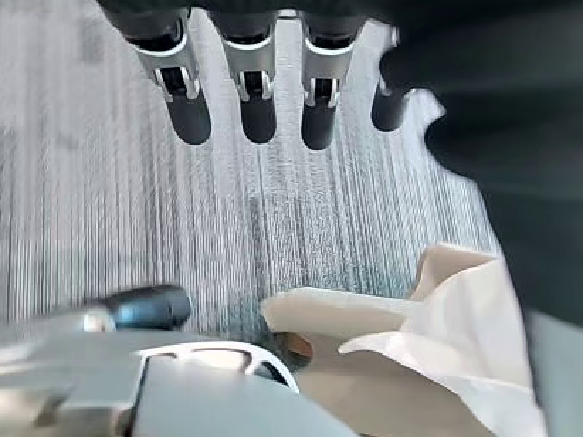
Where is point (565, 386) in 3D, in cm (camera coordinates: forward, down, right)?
(7.8, 2.9, 4.7)

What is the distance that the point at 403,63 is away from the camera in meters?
0.066

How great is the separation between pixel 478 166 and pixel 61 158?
561 millimetres

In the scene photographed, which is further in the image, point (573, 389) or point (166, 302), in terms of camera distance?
point (166, 302)

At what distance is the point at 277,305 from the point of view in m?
0.564

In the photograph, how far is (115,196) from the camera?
0.543 m

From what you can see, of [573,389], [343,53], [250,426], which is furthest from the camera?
[343,53]

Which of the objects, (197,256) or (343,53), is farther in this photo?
(197,256)

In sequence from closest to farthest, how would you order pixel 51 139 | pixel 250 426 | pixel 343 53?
pixel 250 426, pixel 343 53, pixel 51 139

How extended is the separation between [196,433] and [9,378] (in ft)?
0.192

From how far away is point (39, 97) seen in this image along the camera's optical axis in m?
0.521

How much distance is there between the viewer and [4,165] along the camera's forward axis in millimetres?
502

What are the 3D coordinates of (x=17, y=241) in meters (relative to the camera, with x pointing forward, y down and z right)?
(0.500, 0.027, -0.323)

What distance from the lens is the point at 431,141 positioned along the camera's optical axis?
72 millimetres

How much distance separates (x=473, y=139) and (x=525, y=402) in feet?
0.773

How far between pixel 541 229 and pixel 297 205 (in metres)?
0.572

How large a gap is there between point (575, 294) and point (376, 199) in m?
0.635

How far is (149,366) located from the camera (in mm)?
127

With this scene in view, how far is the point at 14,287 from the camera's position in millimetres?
496

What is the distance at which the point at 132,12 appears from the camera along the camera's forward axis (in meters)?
0.091

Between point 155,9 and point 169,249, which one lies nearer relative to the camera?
point 155,9

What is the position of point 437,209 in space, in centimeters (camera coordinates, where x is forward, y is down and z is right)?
(73.6, -1.7, 24.7)

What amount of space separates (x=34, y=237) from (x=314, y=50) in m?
0.487
